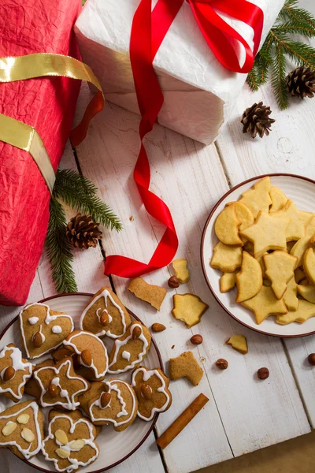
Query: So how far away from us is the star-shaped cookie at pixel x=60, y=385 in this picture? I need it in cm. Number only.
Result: 86
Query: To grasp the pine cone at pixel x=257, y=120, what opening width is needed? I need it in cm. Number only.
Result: 5
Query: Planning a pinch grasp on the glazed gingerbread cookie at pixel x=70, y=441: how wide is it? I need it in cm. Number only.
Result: 7
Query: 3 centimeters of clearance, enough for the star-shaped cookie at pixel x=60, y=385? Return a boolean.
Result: False
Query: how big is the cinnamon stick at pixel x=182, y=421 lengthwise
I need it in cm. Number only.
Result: 9
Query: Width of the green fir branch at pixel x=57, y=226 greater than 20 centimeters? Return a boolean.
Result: False
